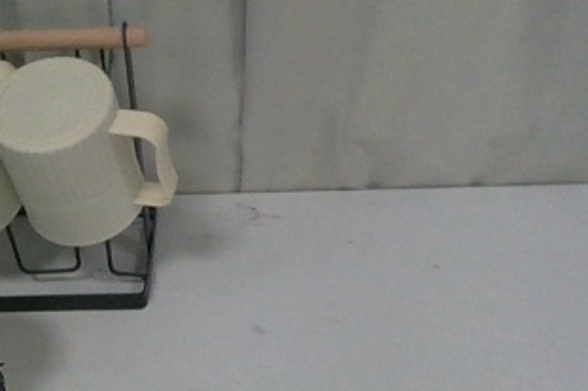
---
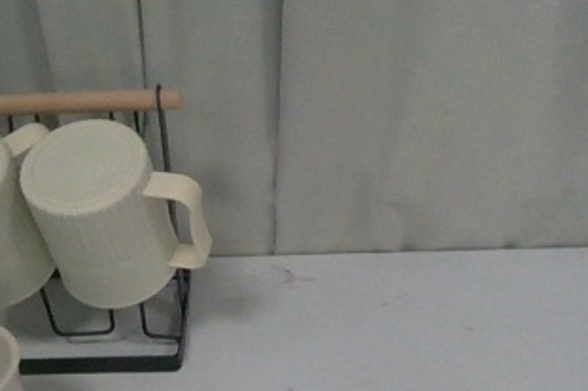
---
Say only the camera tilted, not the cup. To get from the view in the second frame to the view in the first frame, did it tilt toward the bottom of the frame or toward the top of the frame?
toward the bottom of the frame

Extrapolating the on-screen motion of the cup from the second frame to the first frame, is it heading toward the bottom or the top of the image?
the top

